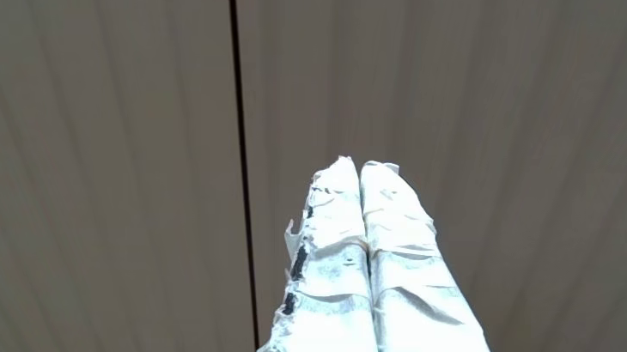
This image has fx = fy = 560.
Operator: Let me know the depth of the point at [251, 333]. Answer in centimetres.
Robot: ~55.5 centimetres
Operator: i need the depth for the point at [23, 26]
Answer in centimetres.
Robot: ~36.8 centimetres
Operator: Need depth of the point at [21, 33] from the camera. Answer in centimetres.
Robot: ~37.1 centimetres
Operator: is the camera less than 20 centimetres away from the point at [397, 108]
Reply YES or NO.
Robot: NO
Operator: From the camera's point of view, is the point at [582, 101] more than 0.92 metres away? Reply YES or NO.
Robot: NO
